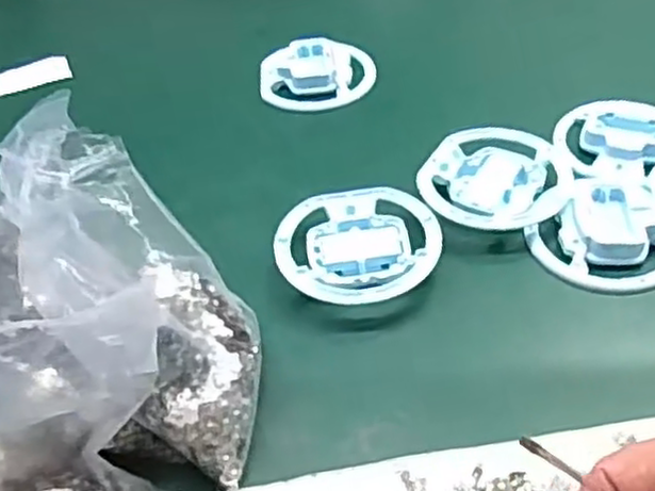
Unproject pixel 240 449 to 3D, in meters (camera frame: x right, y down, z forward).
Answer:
(-0.046, 0.107, 0.405)

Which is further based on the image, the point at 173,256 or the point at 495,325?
the point at 495,325

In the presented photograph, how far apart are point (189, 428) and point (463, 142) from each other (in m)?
0.298

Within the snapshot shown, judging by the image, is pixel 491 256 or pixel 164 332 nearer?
pixel 164 332

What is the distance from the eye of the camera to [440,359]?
17.80 inches

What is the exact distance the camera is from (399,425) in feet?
1.384

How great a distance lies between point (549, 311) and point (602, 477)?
21.9 cm

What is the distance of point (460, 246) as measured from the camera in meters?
0.519

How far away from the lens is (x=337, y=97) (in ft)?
2.152

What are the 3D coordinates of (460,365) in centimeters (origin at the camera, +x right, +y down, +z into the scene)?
(7.9, 7.1, 44.8)

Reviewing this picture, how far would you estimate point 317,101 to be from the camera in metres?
0.657

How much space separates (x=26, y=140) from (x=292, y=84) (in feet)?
1.084

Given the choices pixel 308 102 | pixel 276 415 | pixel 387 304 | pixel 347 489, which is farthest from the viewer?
pixel 308 102

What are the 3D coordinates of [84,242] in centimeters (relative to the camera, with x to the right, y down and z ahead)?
(-11.2, -0.2, 36.1)

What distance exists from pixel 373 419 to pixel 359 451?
0.021 m

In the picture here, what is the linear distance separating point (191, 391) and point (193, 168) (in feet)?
1.024

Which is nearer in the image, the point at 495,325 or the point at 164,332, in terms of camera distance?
the point at 164,332

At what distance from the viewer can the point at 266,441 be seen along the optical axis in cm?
41.7

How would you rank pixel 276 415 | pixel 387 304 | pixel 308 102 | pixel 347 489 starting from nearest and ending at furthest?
pixel 347 489, pixel 276 415, pixel 387 304, pixel 308 102

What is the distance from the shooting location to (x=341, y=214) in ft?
1.734

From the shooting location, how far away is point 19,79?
2.391 feet

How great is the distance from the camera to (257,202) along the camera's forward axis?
0.606 m

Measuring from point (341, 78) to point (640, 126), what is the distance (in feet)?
0.825
